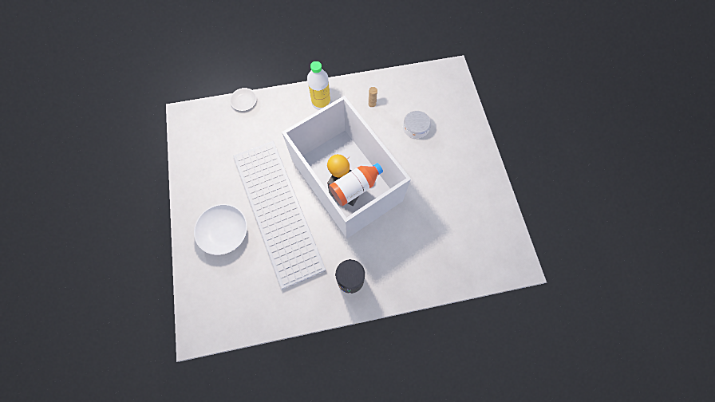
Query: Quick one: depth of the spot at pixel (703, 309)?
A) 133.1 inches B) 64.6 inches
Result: B
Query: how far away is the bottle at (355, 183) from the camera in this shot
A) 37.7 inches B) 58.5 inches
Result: A
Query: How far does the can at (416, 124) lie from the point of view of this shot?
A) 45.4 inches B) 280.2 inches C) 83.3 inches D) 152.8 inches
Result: A
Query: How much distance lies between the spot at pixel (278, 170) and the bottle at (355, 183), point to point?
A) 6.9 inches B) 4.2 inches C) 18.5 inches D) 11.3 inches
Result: D
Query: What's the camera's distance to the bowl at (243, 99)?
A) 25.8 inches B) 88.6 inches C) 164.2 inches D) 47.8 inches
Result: D
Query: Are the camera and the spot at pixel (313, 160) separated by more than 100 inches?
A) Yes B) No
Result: B
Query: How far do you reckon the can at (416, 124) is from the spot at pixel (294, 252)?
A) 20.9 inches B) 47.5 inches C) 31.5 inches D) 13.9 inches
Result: A
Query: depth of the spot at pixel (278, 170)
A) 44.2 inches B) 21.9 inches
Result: A
